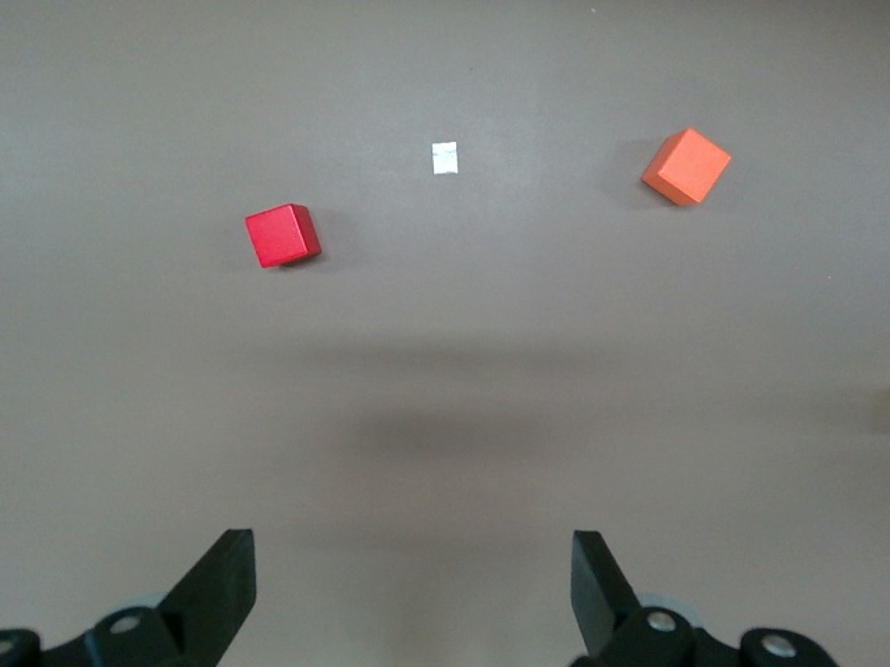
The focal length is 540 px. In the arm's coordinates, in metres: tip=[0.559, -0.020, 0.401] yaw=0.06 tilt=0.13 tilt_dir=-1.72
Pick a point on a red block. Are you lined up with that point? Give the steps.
Red block: pixel (282, 232)
Where the gripper would land: (449, 316)
Offset right in the image: about -0.154 m
Offset up in the image: about 0.090 m
Image right, in the arm's axes = (cos(yaw), sin(yaw)) = (cos(0.06), sin(0.06)) = (0.998, 0.060)
Image up, in the arm's axes = (-sin(yaw), cos(yaw)) = (-0.060, 0.998)
Move = offset right * image right + offset up * image up = -0.154 * (0.998, 0.060) + 0.090 * (-0.060, 0.998) = (-0.159, 0.081) m
Goal = tip + move = (0.559, -0.020) + (-0.159, 0.081) = (0.400, 0.061) m
Length of the move = sqrt((-0.159)^2 + 0.081^2) = 0.178 m
Lined up (within 0.02 m)? 0.178 >= 0.02, so no
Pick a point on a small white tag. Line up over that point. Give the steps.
Small white tag: pixel (442, 152)
Where the gripper would land: (449, 316)
Offset right in the image: about -0.003 m
Offset up in the image: about 0.165 m
Image right, in the arm's axes = (cos(yaw), sin(yaw)) = (cos(0.06), sin(0.06)) = (0.998, 0.060)
Image up, in the arm's axes = (-sin(yaw), cos(yaw)) = (-0.060, 0.998)
Move = offset right * image right + offset up * image up = -0.003 * (0.998, 0.060) + 0.165 * (-0.060, 0.998) = (-0.013, 0.164) m
Goal = tip + move = (0.559, -0.020) + (-0.013, 0.164) = (0.546, 0.144) m
Length of the move = sqrt((-0.013)^2 + 0.164^2) = 0.165 m
Lined up before the move (within 0.02 m)? 0.165 >= 0.02, so no
